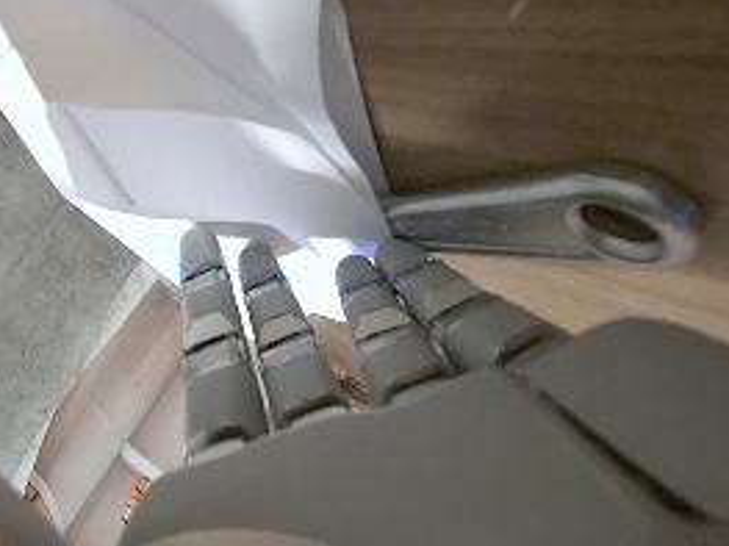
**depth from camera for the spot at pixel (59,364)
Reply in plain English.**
The camera sees the spot at pixel (59,364) at a depth of 93.4 cm.

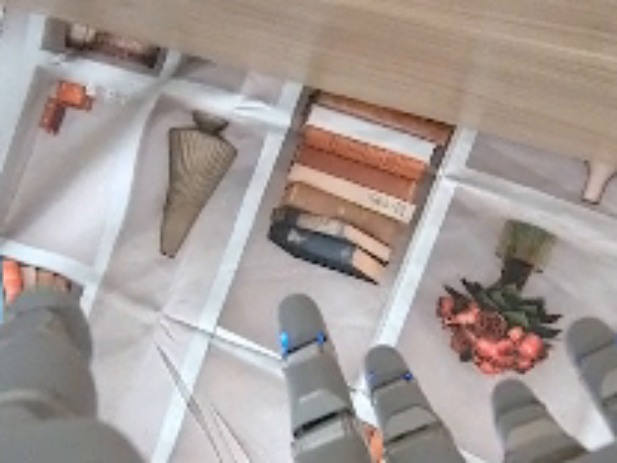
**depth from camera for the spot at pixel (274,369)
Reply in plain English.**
The camera sees the spot at pixel (274,369) at a depth of 59.2 cm.

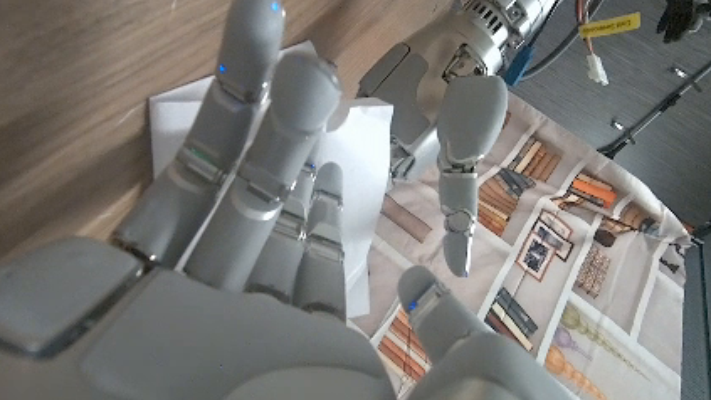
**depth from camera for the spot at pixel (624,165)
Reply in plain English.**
The camera sees the spot at pixel (624,165) at a depth of 214.0 cm.

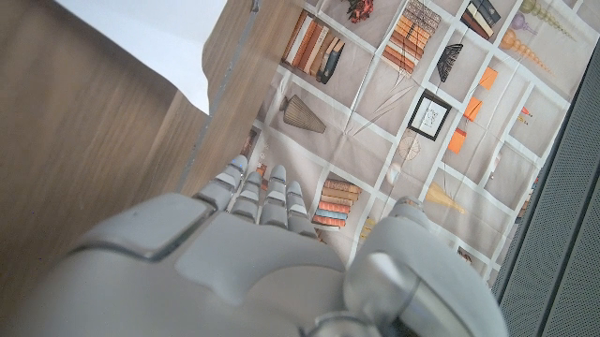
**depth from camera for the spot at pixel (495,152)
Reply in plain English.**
The camera sees the spot at pixel (495,152) at a depth of 63.4 cm.

